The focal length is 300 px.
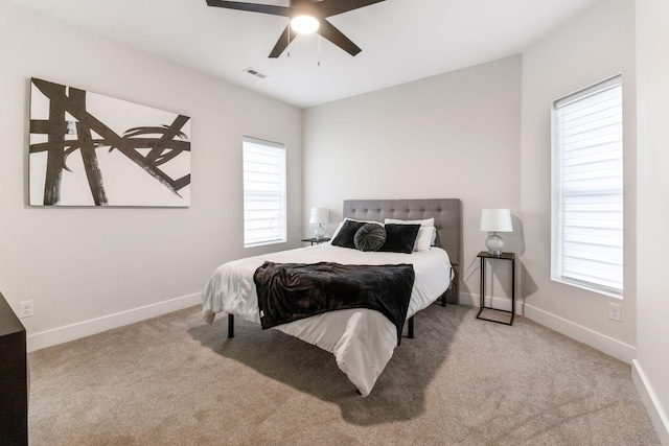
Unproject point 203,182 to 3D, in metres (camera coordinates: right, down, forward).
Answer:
(-1.62, -0.50, 3.73)

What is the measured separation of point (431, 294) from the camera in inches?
108

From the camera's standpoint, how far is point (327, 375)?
2.12 meters

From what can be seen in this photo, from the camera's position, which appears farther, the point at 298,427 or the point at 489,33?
the point at 489,33

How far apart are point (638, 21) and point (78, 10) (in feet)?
13.8

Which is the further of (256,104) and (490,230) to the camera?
(256,104)

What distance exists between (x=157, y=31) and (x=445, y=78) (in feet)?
10.4

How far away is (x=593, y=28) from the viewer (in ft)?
8.32

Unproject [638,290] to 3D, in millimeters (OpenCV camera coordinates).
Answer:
(2015, 451, 2006)

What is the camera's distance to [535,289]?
313 centimetres

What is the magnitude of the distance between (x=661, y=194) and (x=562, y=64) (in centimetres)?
185

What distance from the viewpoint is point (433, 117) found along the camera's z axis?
3873 mm

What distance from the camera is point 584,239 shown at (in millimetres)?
2693

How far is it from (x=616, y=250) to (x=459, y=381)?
170 centimetres

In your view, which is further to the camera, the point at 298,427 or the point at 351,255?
the point at 351,255

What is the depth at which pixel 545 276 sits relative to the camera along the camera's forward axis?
304 cm

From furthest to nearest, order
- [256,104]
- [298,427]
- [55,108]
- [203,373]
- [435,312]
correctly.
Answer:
[256,104]
[435,312]
[55,108]
[203,373]
[298,427]

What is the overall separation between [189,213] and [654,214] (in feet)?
13.1

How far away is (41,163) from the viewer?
2516mm

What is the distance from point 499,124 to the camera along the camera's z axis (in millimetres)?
3438

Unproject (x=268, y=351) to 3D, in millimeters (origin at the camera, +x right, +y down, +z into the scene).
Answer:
(-543, 1052, 2473)

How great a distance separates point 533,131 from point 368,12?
6.75 feet

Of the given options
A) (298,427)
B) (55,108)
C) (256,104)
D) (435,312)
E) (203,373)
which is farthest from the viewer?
(256,104)
